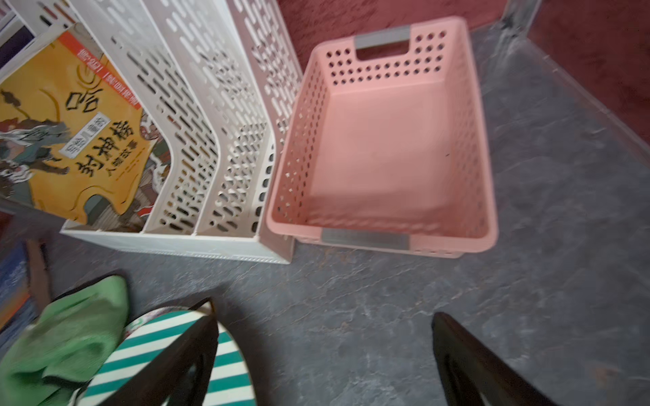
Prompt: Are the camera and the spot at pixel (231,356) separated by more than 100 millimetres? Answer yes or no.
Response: yes

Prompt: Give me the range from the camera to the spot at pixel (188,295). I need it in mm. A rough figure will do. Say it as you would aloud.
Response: three hundred thirty millimetres

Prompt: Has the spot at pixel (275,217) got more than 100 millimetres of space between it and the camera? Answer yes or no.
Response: yes

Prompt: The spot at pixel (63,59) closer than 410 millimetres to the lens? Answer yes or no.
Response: yes

